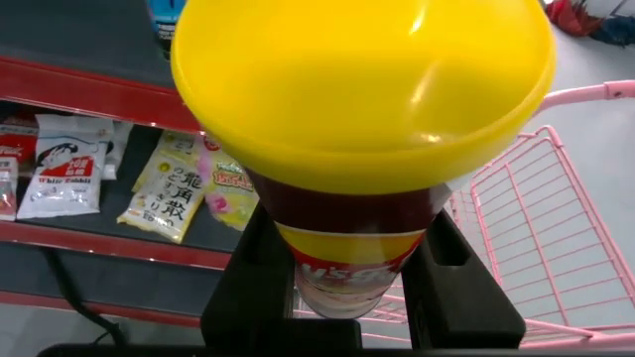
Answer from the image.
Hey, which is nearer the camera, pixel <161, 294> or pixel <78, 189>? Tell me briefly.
Pretty sure it's pixel <78, 189>.
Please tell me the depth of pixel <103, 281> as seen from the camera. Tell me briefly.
94.5 cm from the camera.
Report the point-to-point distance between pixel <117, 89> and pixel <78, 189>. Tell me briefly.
I get 43.6 cm.
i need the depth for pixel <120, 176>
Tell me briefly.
The depth is 68.6 cm.
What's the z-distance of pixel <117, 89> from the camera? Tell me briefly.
It's roughly 30.4 cm from the lens.
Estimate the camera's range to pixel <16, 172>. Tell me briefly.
62.8 cm.
